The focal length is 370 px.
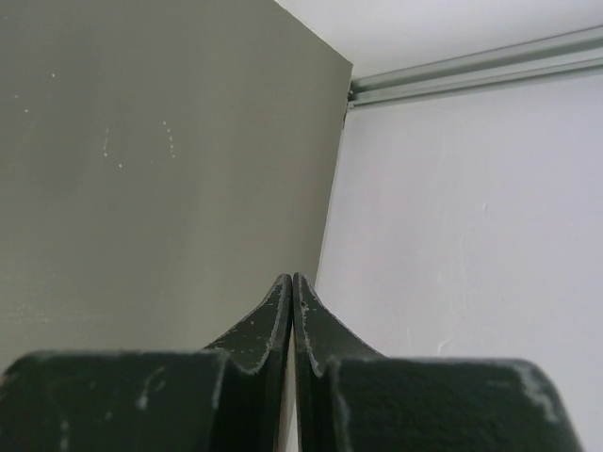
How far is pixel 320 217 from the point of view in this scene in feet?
1.417

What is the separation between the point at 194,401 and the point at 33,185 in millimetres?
260

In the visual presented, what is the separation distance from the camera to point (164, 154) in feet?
0.951

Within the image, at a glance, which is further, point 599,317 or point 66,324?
point 599,317

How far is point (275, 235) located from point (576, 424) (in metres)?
0.308

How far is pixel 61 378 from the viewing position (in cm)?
3.2

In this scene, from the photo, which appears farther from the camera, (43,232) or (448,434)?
(43,232)

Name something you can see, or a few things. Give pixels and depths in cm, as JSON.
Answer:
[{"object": "wall", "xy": [471, 235], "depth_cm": 38.2}, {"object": "metal rail", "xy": [471, 71], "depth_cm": 39.2}]

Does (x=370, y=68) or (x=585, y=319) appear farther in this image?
(x=370, y=68)

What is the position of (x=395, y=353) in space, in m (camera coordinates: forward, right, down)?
(0.415, 0.106, 0.140)

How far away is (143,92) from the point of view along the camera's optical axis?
27.3 cm

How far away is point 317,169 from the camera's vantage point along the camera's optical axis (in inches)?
16.53

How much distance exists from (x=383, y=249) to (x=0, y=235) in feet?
1.189

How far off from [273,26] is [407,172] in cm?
22.0

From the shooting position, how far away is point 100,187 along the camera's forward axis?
0.259 meters

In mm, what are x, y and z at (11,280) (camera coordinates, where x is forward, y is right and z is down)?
(227, -181, 32)

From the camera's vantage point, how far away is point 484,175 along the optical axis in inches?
15.08

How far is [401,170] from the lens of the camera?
0.449 meters
